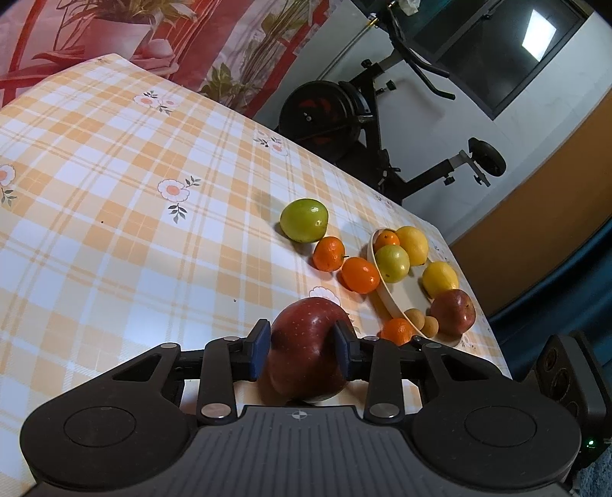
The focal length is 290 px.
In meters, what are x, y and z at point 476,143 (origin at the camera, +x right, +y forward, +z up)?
(0.721, 0.932, 0.471)

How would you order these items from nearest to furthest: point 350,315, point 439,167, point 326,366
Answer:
point 326,366
point 350,315
point 439,167

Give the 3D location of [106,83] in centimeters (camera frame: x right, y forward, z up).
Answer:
(-26.1, 26.4, 23.7)

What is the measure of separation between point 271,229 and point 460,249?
2.820ft

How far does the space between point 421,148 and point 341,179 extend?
1.131 metres

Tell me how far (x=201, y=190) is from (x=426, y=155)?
4.684 ft

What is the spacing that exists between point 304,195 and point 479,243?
30.91 inches

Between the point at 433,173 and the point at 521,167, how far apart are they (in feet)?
1.837

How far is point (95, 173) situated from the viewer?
0.187m

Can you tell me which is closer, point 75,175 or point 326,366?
point 326,366

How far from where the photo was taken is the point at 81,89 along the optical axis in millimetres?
229

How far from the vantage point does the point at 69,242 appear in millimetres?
145

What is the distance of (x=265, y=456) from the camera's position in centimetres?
4.7

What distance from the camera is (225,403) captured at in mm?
64

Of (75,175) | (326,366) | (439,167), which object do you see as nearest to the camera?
(326,366)

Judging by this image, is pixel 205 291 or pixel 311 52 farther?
pixel 311 52

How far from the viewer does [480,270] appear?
86.9 centimetres

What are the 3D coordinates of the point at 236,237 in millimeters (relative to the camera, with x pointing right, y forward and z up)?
(-55, 247, 19)

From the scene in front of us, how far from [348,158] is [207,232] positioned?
1267mm

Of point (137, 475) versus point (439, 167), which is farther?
point (439, 167)

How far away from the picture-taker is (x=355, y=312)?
0.923 ft

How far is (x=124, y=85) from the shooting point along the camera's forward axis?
285 millimetres

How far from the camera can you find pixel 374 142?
122.5 centimetres
